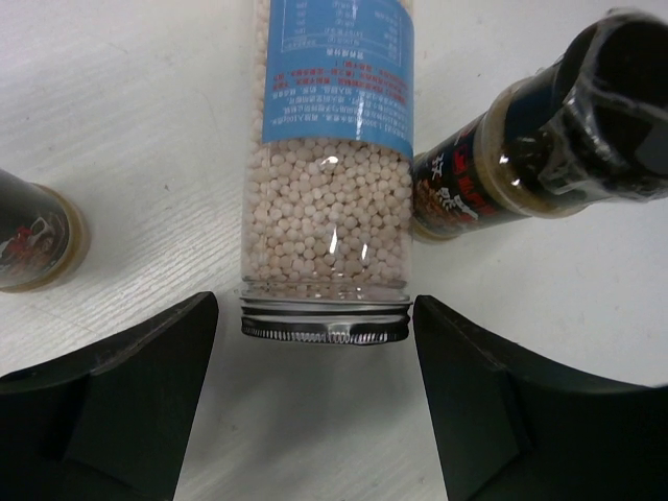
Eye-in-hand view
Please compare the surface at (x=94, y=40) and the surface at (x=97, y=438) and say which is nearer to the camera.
surface at (x=97, y=438)

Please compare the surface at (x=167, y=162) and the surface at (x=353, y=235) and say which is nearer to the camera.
surface at (x=353, y=235)

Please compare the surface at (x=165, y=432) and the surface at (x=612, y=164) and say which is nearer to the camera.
surface at (x=612, y=164)

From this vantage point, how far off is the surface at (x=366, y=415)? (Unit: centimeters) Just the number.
17.1

